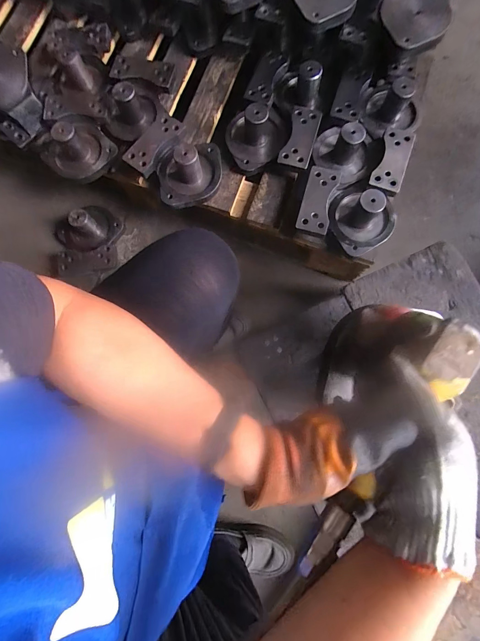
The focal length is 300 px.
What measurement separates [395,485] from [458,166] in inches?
37.82

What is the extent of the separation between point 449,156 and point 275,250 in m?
0.57

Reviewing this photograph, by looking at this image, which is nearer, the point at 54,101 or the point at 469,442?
the point at 469,442

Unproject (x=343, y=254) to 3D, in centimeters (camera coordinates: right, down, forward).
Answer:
(22.1, -14.0, 63.1)

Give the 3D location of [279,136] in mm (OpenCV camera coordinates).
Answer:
(87, -410, 661)

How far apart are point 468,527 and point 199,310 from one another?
0.26 metres

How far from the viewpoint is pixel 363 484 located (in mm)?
238

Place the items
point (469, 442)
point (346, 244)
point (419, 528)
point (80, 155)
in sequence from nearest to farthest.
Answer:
point (419, 528) → point (469, 442) → point (346, 244) → point (80, 155)

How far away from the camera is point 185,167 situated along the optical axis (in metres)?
0.61

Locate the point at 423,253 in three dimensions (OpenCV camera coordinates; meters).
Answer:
(0.281, -0.102, 0.452)

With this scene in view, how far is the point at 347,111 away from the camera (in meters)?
0.64

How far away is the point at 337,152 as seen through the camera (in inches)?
25.55

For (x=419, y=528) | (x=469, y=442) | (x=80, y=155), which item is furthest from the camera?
(x=80, y=155)

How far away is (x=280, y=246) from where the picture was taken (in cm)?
76.4

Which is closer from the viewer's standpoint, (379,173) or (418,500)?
(418,500)

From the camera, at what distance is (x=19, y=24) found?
784 mm

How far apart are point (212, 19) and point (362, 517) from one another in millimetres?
951

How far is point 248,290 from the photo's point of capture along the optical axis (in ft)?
2.56

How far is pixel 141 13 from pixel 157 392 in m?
0.99

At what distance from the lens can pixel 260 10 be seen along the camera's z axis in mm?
633

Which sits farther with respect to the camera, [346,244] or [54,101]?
[54,101]

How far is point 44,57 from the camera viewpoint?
759 millimetres
